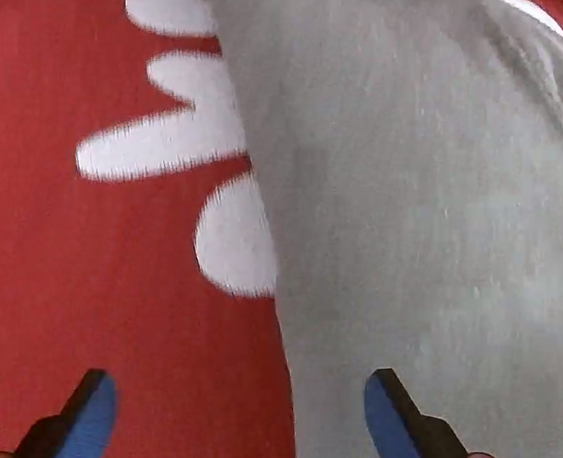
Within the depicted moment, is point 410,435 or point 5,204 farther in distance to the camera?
point 5,204

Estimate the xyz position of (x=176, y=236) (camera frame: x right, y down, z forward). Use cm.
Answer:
(-4.3, 0.3, 17.7)

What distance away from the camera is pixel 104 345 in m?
0.160

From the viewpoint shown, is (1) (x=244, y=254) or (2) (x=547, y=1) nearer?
(1) (x=244, y=254)

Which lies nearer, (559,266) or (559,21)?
(559,266)

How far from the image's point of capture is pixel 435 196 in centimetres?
17.2

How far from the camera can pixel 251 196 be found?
186 millimetres

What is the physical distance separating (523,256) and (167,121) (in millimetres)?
171

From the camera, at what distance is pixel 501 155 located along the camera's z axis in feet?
0.617

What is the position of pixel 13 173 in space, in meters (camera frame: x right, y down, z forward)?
(-0.119, -0.027, 0.172)

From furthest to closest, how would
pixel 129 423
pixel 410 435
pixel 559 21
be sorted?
1. pixel 559 21
2. pixel 129 423
3. pixel 410 435

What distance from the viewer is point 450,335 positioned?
0.518 ft

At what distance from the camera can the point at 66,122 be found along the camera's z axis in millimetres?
184

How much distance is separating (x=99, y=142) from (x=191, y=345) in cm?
9.7

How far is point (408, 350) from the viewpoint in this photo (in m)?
0.153

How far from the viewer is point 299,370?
0.156 metres

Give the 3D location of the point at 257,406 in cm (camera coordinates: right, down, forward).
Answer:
(-0.9, 7.1, 16.7)

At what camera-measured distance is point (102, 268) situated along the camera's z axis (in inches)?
6.61

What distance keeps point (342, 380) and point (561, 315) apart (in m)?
0.116

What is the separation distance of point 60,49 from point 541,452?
0.984ft

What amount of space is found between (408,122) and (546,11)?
0.266m

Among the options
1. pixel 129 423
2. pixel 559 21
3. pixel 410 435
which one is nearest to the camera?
pixel 410 435

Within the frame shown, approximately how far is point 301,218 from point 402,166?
1.84 inches
